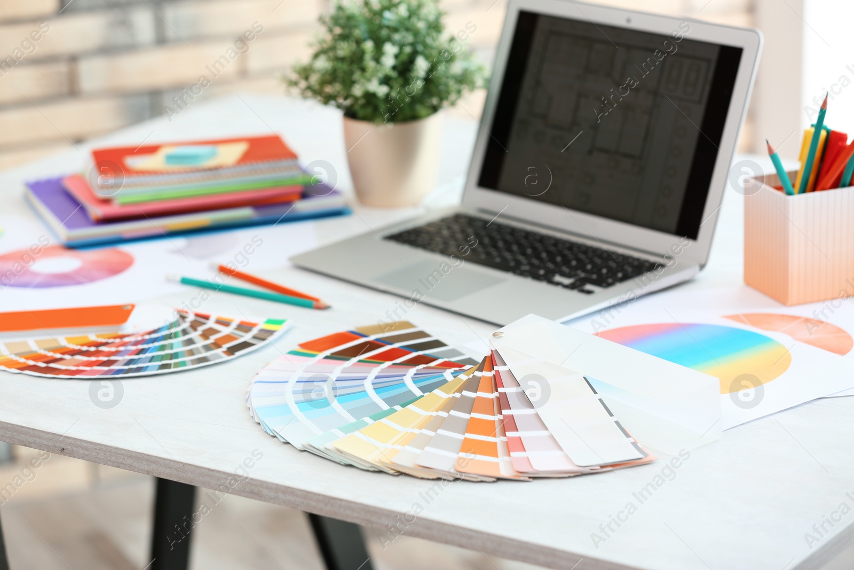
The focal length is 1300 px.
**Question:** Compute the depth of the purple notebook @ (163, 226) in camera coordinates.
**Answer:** 123.2 cm

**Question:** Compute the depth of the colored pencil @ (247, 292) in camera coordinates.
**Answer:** 109.6 cm

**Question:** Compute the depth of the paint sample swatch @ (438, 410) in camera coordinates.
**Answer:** 90.2 cm

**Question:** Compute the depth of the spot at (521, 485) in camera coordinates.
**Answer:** 84.5 cm

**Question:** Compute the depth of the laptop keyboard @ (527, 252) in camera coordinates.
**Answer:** 115.1 cm

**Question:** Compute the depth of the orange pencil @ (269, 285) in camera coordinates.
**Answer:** 111.0 cm

